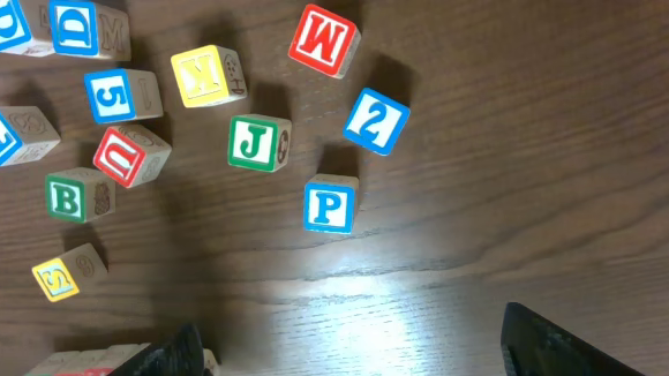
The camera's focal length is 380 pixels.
Q1. To point my fingers straight at the yellow-faced cube at (208,69), up or down in my image?
A1. Up.

Q2. What's the sideways correction so the jaws line up with the yellow-faced cube at (208,69)? In millimetres, please.
A2. Left by 77 millimeters.

Q3. how far is the hand from the yellow block at (51,272) at the finger tips
In millimetres, please.
A3. 279 millimeters.

